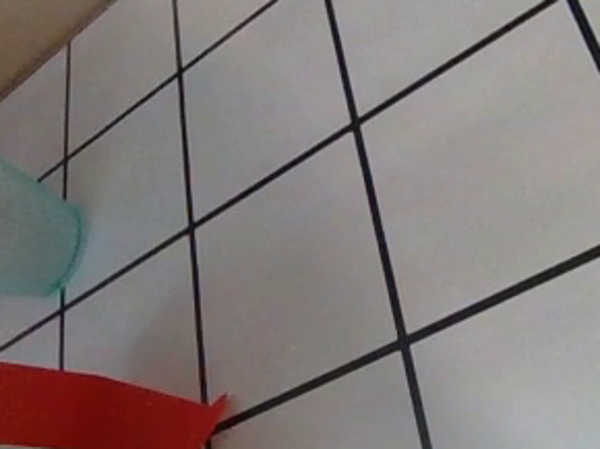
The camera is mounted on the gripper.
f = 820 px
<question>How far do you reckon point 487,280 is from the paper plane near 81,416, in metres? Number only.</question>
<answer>0.184</answer>
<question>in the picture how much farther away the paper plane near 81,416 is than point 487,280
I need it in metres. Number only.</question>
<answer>0.077</answer>
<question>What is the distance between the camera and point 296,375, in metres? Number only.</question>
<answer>0.316</answer>
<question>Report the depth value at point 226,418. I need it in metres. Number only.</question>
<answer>0.334</answer>
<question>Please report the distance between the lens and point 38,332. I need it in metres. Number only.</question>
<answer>0.449</answer>
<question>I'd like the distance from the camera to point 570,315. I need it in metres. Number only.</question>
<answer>0.250</answer>
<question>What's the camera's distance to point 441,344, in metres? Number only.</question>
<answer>0.278</answer>
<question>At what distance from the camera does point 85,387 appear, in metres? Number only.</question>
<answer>0.353</answer>
